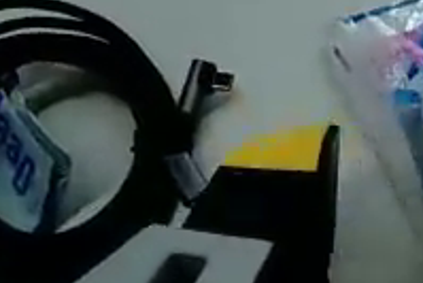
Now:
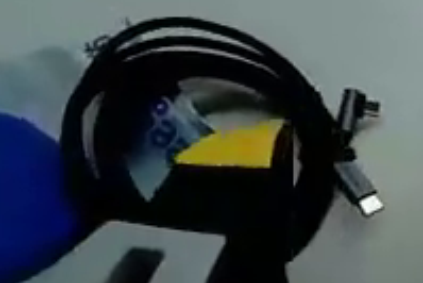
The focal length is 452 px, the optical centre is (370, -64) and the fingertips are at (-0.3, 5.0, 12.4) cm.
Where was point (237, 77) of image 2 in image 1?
[76, 59]
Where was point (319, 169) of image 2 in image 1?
[152, 162]
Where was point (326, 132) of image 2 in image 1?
[163, 117]
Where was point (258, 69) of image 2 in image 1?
[91, 46]
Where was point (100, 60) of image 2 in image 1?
out of view
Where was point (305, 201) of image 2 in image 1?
[137, 198]
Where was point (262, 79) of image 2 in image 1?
[100, 58]
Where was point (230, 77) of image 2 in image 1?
[69, 59]
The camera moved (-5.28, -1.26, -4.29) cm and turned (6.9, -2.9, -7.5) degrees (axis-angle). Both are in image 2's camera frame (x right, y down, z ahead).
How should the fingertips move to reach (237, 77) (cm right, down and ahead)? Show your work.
Match in image 1: (76, 59)
Lens distortion: too large to triangulate
Depth ≈ 17.9 cm
Right of the camera ≈ -5.7 cm
Down from the camera ≈ 6.0 cm
Offset = (right, down, depth) - fingertips = (-5.7, 6.0, 17.9) - (-0.3, 5.0, 12.4) = (-5.4, 1.0, 5.5) cm
Would closing now pinch that exact spot? no
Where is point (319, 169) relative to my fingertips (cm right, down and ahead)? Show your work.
Match in image 1: (152, 162)
Lens distortion: too large to triangulate
Depth ≈ 15.6 cm
Right of the camera ≈ -1.9 cm
Down from the camera ≈ 8.9 cm
Offset = (right, down, depth) - fingertips = (-1.9, 8.9, 15.6) - (-0.3, 5.0, 12.4) = (-1.6, 3.9, 3.2) cm
Would closing now pinch that exact spot? no
